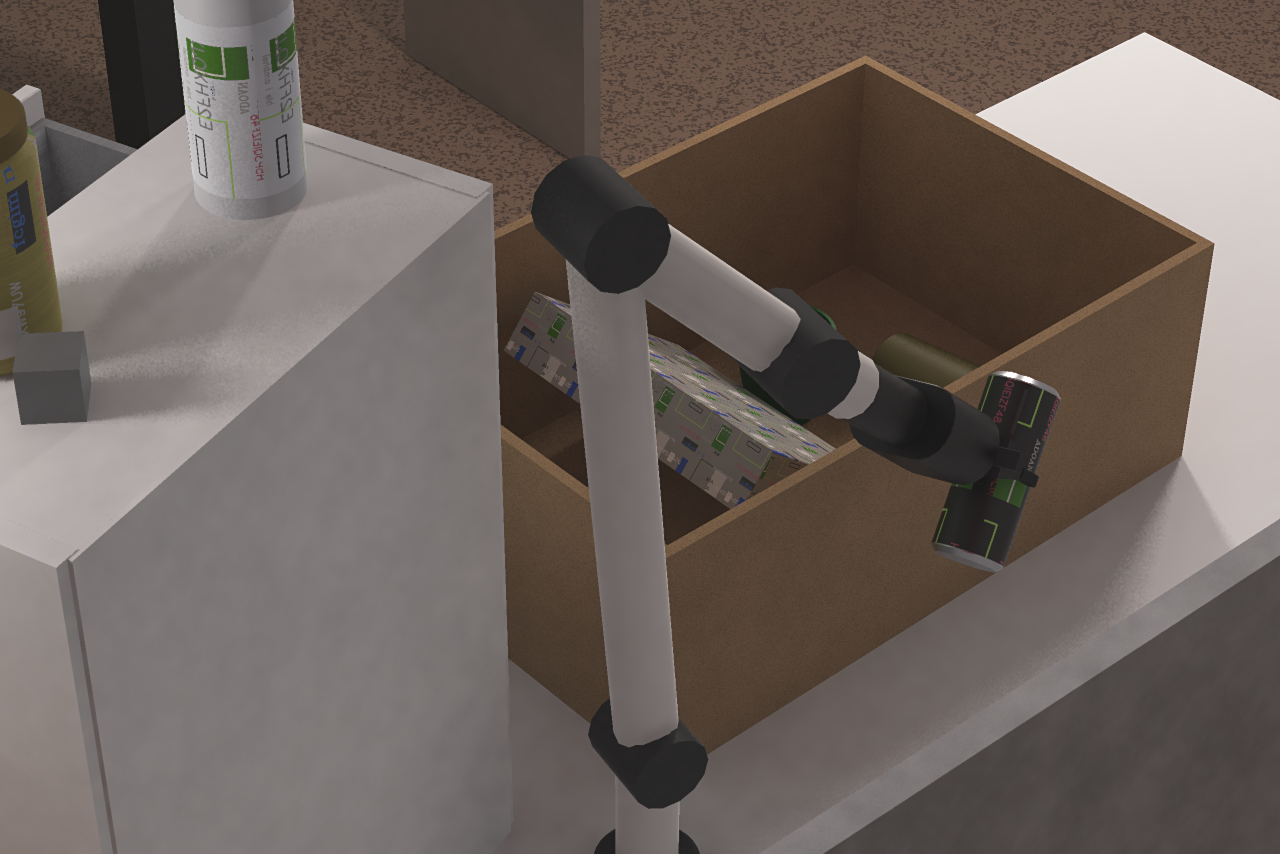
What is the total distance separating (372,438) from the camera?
1.70m

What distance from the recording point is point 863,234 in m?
2.63

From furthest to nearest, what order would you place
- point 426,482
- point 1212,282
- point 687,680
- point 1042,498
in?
point 1212,282, point 1042,498, point 687,680, point 426,482

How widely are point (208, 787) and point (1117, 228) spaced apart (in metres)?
1.03

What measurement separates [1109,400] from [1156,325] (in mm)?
72

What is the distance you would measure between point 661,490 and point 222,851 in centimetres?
76.7

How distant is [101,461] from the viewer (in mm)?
1526

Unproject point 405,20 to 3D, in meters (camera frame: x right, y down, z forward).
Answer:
(-0.388, -0.673, 4.680)

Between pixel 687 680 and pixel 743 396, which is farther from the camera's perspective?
pixel 743 396

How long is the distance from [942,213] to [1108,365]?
1.013 ft

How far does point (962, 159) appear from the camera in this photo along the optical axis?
2.48m

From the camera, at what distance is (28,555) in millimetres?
1463

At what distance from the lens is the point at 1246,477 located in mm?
2412

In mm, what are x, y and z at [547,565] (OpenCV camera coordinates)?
(-69, 104, 2118)

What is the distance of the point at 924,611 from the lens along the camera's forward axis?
226.2cm

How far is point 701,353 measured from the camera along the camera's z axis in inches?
100.19

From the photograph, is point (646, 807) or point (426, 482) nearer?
point (426, 482)
